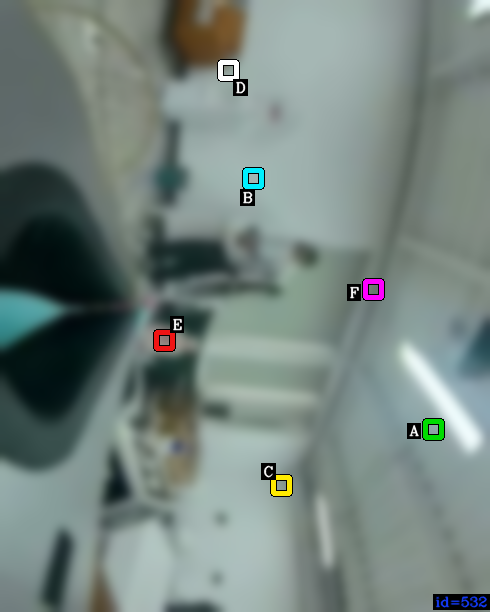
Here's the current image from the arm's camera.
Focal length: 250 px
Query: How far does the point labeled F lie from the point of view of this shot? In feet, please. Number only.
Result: 10
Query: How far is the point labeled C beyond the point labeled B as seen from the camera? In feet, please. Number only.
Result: 6
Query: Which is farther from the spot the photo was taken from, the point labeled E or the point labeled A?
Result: point labeled A
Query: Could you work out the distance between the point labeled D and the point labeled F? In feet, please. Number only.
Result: 10
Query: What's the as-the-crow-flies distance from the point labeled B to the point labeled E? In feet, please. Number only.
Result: 8
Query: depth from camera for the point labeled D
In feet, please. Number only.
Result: 6
